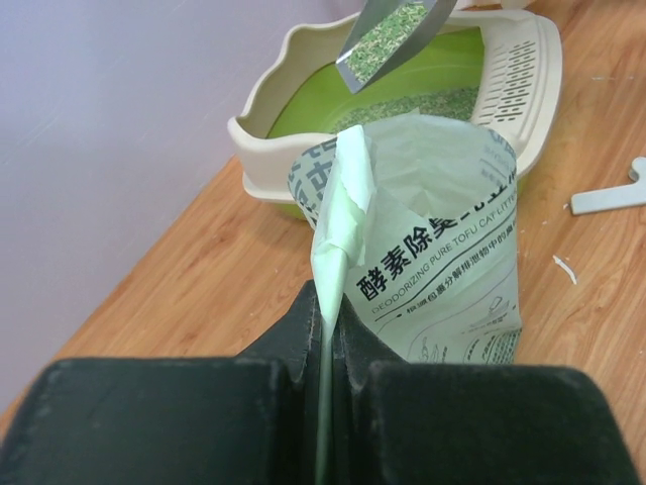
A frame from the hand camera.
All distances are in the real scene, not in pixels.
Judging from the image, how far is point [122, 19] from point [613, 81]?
approximately 64.6 cm

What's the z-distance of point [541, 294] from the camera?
approximately 34.7 cm

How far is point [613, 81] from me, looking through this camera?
approximately 44.5 cm

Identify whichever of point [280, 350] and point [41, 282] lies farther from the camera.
point [41, 282]

